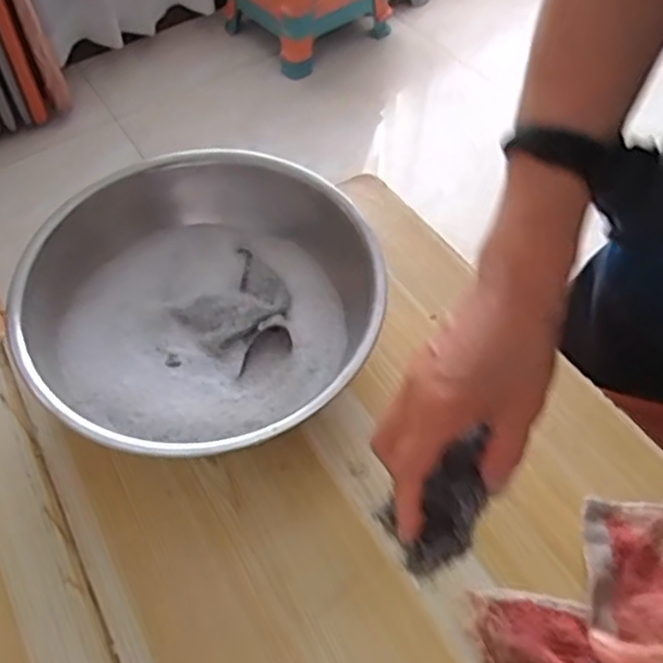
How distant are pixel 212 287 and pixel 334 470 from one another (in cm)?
18.2

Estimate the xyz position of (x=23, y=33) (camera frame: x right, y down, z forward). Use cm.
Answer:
(-66.1, -63.9, 135.0)

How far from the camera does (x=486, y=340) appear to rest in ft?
1.296

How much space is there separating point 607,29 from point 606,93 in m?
0.034

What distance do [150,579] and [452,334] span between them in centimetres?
26.6

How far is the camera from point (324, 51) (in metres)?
1.624

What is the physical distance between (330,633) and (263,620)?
4.3cm

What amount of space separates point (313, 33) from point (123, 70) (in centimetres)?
50.3

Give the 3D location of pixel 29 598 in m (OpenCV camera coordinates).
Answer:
(-0.209, 0.181, 0.478)

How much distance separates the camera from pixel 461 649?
1.564ft

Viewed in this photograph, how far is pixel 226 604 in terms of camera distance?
0.484m

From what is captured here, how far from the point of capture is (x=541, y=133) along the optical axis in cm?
38.4

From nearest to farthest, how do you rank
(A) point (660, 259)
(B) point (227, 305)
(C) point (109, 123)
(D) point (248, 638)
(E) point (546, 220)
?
(E) point (546, 220), (D) point (248, 638), (B) point (227, 305), (A) point (660, 259), (C) point (109, 123)

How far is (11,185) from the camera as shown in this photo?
4.625ft

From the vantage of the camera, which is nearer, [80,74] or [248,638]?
[248,638]

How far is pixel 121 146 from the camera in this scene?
153.0cm

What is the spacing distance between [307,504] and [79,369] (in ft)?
0.666

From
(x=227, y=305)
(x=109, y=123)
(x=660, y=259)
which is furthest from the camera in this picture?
(x=109, y=123)

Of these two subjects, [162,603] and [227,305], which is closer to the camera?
[162,603]

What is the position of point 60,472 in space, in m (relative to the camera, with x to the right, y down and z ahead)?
(-0.209, 0.106, 0.525)

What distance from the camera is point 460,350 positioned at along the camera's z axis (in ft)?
1.313

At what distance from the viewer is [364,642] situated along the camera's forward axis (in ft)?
1.571

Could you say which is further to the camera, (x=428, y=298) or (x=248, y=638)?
(x=428, y=298)
